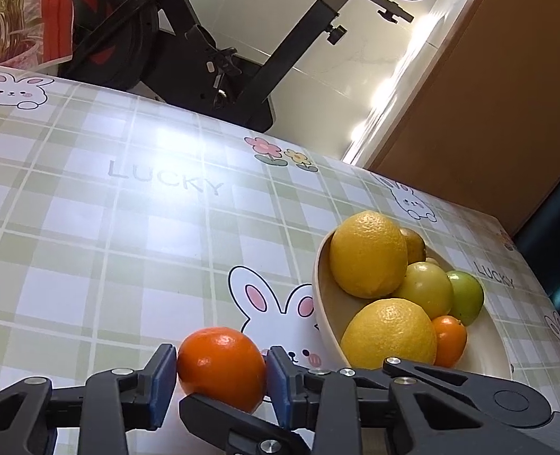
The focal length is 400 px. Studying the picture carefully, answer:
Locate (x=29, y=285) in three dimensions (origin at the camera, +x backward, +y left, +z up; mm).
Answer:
(-169, 125, -28)

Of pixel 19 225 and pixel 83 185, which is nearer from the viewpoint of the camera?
pixel 19 225

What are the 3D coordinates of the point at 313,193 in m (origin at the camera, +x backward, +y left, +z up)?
(-0.369, -0.031, 0.032)

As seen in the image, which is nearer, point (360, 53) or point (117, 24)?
point (117, 24)

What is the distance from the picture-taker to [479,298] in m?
0.29

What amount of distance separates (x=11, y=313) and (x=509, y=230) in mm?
767

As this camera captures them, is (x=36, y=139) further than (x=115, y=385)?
Yes

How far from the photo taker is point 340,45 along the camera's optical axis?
111.5 centimetres

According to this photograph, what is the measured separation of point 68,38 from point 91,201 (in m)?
0.95

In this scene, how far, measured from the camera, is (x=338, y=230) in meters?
0.27

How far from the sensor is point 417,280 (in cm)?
26.1

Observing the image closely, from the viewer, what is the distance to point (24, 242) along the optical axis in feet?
0.61

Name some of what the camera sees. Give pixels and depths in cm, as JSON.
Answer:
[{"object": "tablecloth", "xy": [174, 152], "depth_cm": 31.6}]

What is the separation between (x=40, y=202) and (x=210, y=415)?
17.3 centimetres

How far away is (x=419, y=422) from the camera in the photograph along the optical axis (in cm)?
7.3

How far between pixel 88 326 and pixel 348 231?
0.17m

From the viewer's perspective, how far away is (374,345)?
19.2 cm

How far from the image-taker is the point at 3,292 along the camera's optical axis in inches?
6.24
